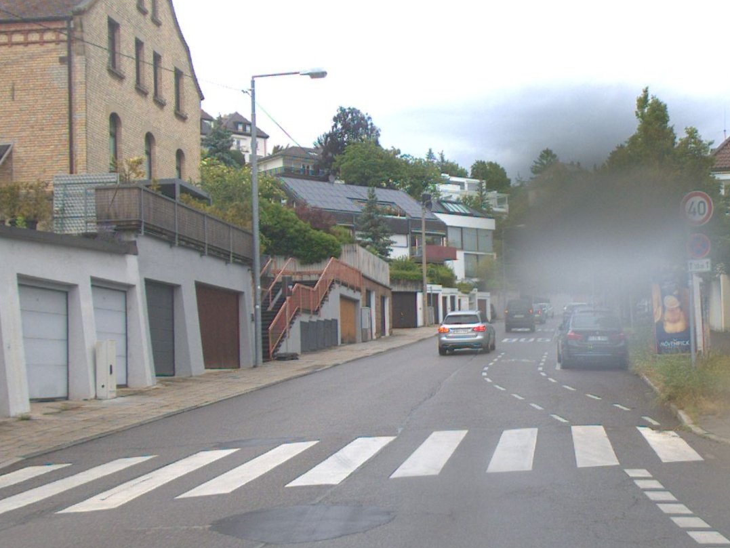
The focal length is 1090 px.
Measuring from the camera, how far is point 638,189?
2987 centimetres

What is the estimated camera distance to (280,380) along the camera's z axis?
28438mm

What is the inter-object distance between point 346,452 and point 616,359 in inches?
654

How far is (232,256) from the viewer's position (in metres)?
33.0

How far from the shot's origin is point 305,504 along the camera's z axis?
399 inches

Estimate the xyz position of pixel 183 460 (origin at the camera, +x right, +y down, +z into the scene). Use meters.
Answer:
(-2.28, 2.25, 14.08)

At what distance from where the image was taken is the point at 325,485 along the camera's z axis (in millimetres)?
11134

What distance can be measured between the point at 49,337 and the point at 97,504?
11781 mm

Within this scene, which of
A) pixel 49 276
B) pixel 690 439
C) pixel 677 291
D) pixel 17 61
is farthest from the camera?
pixel 17 61

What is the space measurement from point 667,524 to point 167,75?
36422 millimetres

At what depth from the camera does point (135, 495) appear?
11543 millimetres

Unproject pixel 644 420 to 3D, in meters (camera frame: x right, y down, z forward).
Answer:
(4.45, 2.22, 17.03)

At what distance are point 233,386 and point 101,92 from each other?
14.0m

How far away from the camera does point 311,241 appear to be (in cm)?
5245

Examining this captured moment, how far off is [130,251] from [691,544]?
19506 mm

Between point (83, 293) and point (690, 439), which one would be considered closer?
point (690, 439)

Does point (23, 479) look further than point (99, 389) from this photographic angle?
No

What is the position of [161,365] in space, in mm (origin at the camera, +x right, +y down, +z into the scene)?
(-5019, 2188, 27853)

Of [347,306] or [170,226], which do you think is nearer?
[170,226]

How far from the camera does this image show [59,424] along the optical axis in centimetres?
1900

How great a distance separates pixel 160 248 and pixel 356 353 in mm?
14928

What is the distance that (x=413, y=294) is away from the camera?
74.0 meters

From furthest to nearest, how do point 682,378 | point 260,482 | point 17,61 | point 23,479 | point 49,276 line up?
point 17,61
point 49,276
point 682,378
point 23,479
point 260,482
